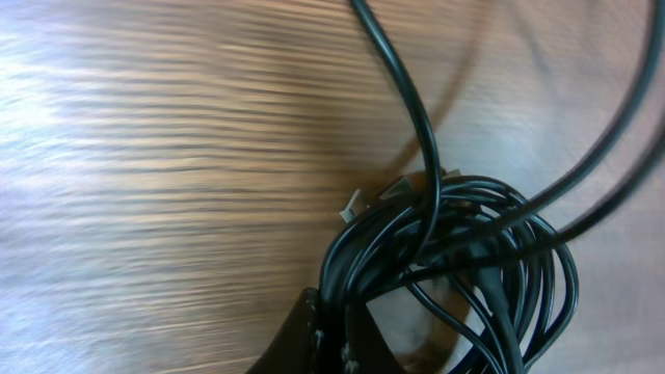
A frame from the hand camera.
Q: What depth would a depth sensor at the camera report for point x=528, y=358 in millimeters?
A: 129
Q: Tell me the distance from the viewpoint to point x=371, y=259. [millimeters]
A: 96
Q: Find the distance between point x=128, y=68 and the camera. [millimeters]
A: 87
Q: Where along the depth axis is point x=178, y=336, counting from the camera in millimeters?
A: 101
